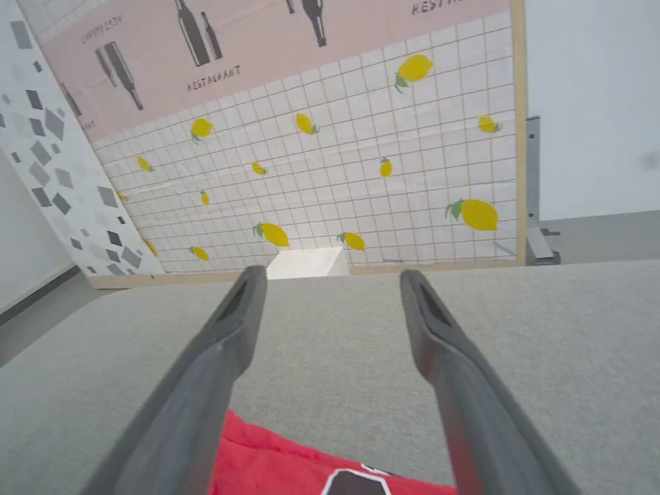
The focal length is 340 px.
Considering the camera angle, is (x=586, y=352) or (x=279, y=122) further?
(x=279, y=122)

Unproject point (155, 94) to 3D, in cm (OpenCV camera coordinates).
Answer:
(-50.0, -44.1, 95.3)

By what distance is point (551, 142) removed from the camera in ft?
2.85

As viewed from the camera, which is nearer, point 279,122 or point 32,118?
point 279,122

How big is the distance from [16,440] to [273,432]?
0.981 ft

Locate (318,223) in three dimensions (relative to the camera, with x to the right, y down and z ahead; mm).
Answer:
(-33, -72, 1007)

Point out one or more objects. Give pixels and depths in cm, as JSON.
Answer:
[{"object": "garment", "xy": [293, 467], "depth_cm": 21.9}]

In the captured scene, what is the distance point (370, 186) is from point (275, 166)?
27.7cm

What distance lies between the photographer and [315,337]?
351 mm

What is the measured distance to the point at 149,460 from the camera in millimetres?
54

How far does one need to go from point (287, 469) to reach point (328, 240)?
82.8 cm

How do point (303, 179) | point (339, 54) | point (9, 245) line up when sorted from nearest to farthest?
point (339, 54) → point (303, 179) → point (9, 245)

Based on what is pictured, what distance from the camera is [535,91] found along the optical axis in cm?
82.4

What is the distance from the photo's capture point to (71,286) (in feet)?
5.79

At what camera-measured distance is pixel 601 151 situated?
0.84 metres

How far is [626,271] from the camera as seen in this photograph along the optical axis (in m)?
0.33

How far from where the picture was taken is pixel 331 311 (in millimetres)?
389

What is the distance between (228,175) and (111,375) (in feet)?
2.42
